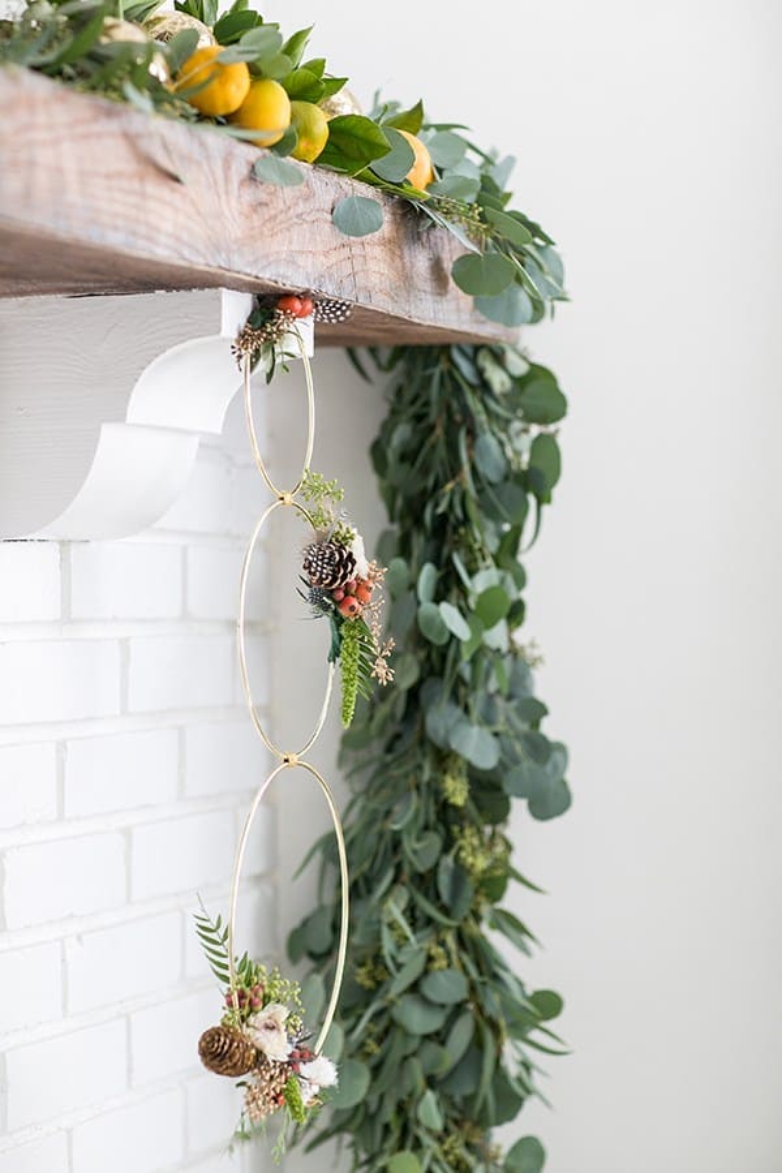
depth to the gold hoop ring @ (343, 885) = 1.59 meters
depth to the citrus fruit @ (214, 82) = 1.39 meters
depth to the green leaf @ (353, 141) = 1.54 meters
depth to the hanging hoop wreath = 1.57 meters
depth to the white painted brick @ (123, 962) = 1.81 meters
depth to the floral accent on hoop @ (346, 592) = 1.54 meters
